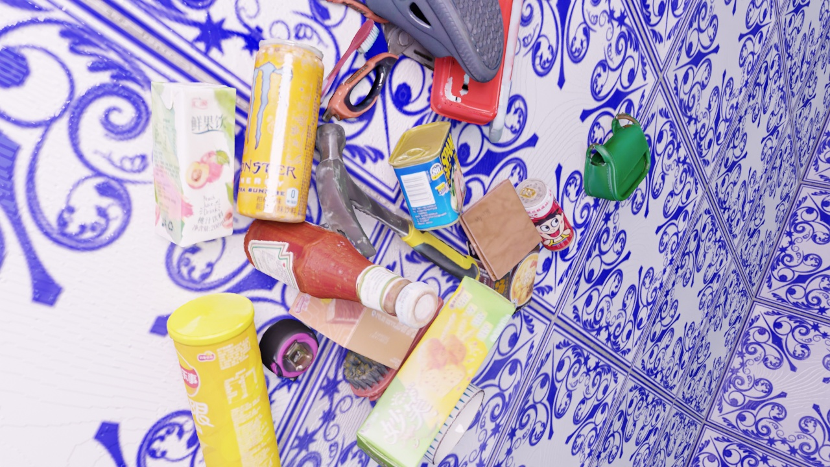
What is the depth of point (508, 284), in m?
0.827
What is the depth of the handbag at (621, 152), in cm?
100.6
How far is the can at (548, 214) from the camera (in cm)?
88.7
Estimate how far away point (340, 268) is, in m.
0.472
